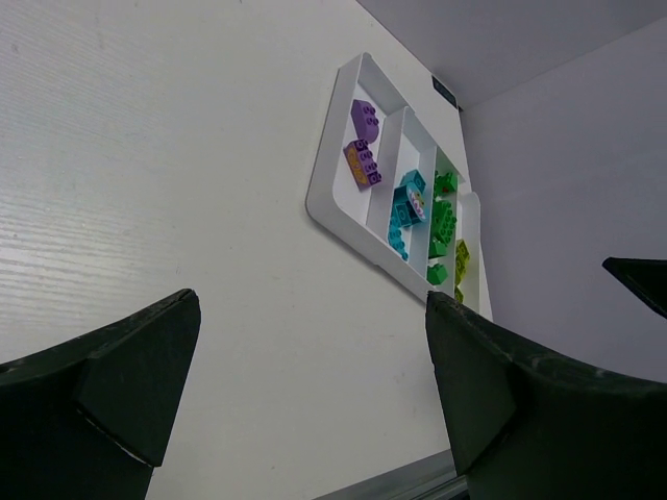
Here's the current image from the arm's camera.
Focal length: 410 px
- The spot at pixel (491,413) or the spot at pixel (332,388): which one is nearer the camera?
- The nearer one is the spot at pixel (491,413).
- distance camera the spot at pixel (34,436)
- I'd say 67mm.
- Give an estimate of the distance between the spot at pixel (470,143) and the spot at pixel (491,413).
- Just about 955mm.
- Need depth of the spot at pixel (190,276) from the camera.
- 342mm or so.
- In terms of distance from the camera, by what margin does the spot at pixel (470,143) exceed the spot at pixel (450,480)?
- Just about 387mm.
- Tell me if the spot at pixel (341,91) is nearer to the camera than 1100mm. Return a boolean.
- true
